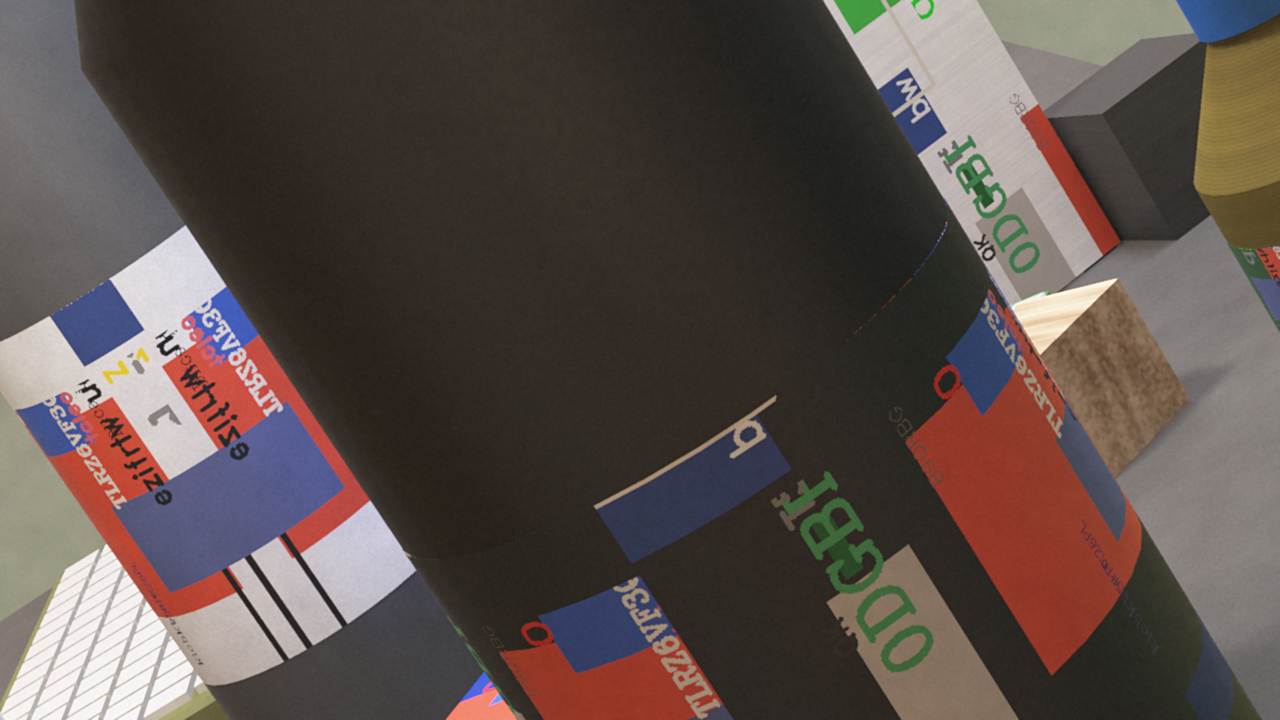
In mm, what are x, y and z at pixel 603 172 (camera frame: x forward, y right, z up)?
(405, -4, 23)

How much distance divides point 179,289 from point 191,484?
0.053 metres

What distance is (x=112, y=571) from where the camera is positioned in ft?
4.180

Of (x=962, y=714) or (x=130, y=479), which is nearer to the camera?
(x=962, y=714)

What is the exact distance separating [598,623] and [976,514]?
0.050 meters

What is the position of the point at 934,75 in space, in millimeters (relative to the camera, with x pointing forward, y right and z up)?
(939, 83, 80)

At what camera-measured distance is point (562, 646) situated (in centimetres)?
42.9

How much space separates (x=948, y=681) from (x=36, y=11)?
20.30 inches

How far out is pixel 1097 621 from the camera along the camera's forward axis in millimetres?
435

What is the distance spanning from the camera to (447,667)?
0.923 m

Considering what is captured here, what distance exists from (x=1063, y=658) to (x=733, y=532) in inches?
1.91

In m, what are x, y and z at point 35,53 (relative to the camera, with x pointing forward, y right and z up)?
(0.878, -0.160, 0.081)

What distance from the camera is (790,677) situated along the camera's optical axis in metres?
0.421

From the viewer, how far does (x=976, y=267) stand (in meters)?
0.444

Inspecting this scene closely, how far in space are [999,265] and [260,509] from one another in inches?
8.69

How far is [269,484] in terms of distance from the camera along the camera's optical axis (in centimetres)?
90.3

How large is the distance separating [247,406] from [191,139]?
19.24 inches

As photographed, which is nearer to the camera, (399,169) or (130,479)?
(399,169)

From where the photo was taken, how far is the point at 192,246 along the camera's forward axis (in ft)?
2.939

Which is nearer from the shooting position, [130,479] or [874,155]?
[874,155]

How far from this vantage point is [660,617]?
1.379 feet
